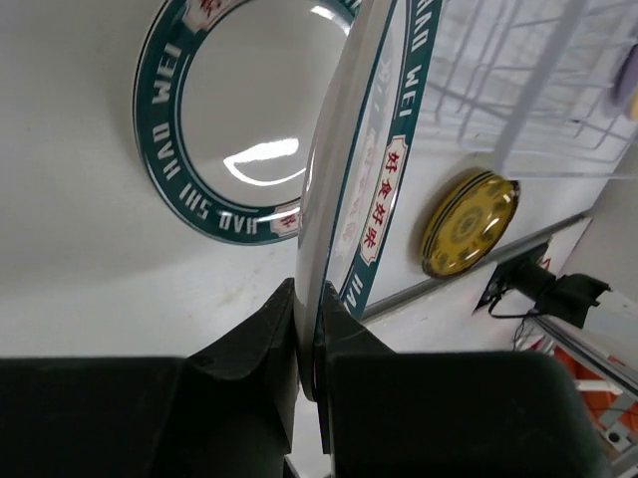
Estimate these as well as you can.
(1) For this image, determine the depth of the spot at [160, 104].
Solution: Roughly 7.5 inches from the viewpoint.
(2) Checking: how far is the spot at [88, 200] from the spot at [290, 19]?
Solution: That's roughly 5.9 inches.
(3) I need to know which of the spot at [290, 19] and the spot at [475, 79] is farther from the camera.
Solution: The spot at [475, 79] sits farther back.
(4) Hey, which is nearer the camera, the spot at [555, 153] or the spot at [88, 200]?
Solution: It looks like the spot at [88, 200] is nearer.
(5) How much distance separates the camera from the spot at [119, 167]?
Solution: Depth: 8.4 inches.
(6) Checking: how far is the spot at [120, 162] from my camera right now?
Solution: Around 8.3 inches.
